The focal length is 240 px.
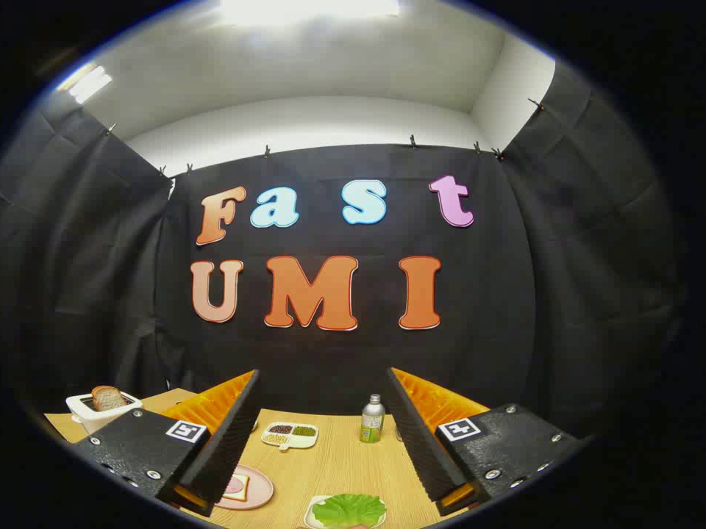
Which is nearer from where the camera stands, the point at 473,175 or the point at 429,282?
the point at 429,282

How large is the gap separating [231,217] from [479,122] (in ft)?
8.451

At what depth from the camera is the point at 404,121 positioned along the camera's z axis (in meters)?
1.642

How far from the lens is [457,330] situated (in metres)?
0.872

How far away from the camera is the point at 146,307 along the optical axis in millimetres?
914

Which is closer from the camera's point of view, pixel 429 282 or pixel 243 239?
pixel 429 282

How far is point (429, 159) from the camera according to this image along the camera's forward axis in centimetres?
116.3

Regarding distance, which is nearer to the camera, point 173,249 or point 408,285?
point 408,285

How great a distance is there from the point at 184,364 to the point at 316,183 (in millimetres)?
1282

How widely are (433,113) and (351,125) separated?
884 millimetres

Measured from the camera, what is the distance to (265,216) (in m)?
1.075

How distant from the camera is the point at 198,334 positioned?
938 mm

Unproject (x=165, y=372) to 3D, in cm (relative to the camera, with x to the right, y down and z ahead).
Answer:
(-98.2, 66.3, 86.9)

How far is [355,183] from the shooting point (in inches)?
43.54

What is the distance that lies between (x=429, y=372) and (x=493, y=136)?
2.337 meters

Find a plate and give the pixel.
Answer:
(263,490)

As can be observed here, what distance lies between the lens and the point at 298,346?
87.9cm

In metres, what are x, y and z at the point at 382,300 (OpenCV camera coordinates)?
(0.117, 0.156, 0.918)

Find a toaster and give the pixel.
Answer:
(99, 409)
